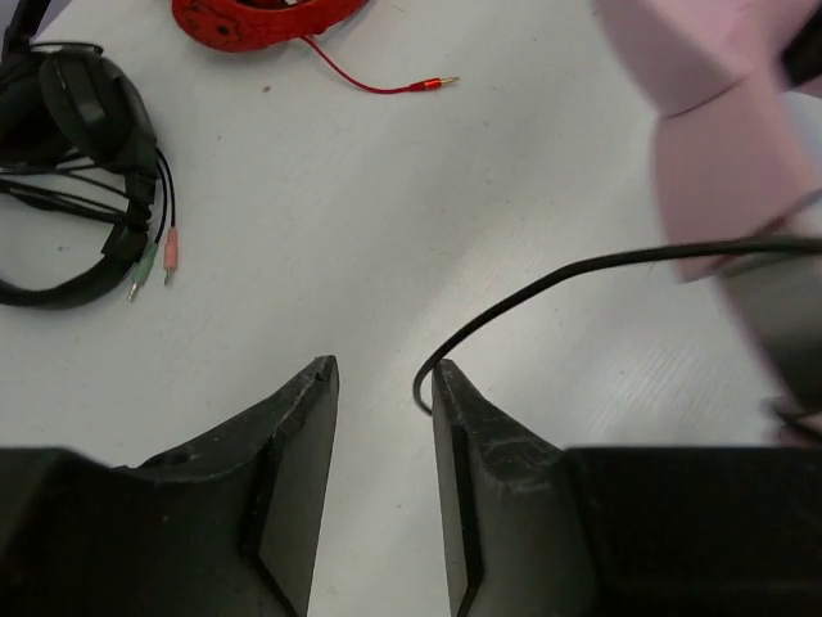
[request] With the camera looking straight north, which compass direction, west or east, leads from the red plug at pixel (438, 82) toward the headband at pixel (719, 116)?
[reply] East
[request] If you tore the picture into two strips with a vertical tear separating the headband at pixel (719, 116) from the red plug at pixel (438, 82), which strip would the red plug at pixel (438, 82) be on, the right or left strip?
[reply] Left
